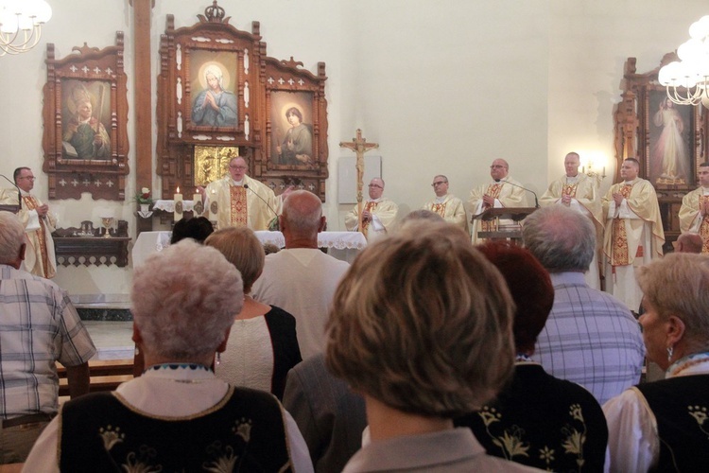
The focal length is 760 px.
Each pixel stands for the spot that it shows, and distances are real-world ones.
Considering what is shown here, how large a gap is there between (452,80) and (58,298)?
10.3m

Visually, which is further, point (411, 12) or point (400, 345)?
point (411, 12)

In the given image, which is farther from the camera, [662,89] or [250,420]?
[662,89]

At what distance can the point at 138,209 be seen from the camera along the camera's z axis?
11336 mm

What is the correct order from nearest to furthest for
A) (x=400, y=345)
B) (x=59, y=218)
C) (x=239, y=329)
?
(x=400, y=345), (x=239, y=329), (x=59, y=218)

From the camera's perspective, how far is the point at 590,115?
12148 mm

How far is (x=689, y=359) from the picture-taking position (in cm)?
206

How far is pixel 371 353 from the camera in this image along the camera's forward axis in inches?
41.7

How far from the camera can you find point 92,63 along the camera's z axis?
11.4 m

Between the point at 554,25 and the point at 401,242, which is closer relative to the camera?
the point at 401,242

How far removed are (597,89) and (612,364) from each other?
35.0ft

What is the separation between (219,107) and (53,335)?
937 cm

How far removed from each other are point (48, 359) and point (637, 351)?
7.00ft

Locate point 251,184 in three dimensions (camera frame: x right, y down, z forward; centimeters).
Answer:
(-141, -71, 1043)

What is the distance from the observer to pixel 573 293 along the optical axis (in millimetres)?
2543

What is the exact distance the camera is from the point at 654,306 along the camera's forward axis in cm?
211

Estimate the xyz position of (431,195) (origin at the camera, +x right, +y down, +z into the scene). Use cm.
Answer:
(127, -68, 1245)

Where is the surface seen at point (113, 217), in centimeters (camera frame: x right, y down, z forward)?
(-361, -29, 1137)

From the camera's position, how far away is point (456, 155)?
12.4 meters

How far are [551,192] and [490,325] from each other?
10.7 metres

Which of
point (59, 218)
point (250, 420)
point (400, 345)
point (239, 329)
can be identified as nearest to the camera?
point (400, 345)

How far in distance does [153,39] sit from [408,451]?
11.7 meters

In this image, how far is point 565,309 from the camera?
247cm
